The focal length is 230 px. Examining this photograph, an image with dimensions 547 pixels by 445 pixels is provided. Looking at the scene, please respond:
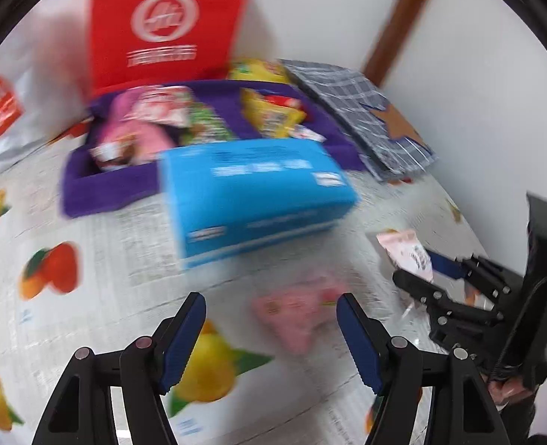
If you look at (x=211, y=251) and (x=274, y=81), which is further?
(x=274, y=81)

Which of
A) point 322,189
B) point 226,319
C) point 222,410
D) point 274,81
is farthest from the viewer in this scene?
point 274,81

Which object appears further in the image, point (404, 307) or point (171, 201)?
point (404, 307)

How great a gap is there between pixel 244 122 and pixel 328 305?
264 mm

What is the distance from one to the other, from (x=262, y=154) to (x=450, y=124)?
0.563 metres

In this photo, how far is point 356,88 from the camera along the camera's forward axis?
451 millimetres

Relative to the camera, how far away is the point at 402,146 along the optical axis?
0.398 metres

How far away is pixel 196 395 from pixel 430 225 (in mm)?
371

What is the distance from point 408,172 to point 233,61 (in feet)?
1.254

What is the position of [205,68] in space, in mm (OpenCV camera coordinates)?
(-108, -251, 300)

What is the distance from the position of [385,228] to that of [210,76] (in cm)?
35.3

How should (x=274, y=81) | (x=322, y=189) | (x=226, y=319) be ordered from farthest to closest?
1. (x=274, y=81)
2. (x=322, y=189)
3. (x=226, y=319)

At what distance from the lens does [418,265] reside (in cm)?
18.3

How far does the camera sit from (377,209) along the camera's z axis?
0.282 m

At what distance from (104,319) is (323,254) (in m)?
0.204

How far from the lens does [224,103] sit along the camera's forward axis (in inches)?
13.04

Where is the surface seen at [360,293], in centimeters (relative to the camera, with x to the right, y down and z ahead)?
(8.3, 6.6, 20.0)

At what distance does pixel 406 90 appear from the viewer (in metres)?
0.503

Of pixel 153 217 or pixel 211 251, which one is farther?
pixel 153 217

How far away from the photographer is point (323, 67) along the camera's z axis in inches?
17.41

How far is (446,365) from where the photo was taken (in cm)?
5.5

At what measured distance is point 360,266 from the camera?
22.0 cm

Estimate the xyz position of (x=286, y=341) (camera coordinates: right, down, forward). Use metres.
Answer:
(0.011, 0.091, 0.159)
